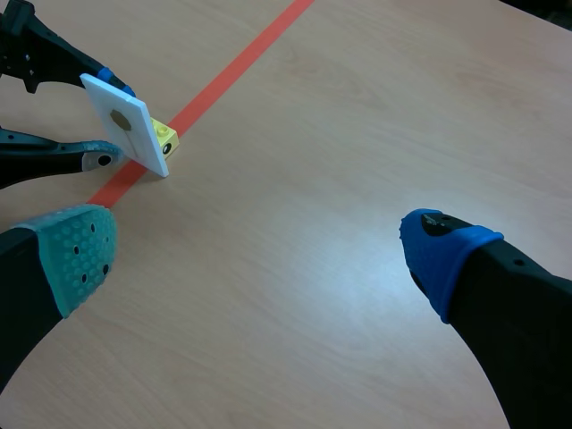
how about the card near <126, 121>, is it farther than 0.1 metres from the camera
yes
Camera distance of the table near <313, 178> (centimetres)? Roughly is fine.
34
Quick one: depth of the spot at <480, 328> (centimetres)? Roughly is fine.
8
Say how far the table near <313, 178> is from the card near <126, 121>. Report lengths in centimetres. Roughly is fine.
17
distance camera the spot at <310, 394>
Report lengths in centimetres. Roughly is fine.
26
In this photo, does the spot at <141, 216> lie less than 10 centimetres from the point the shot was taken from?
no
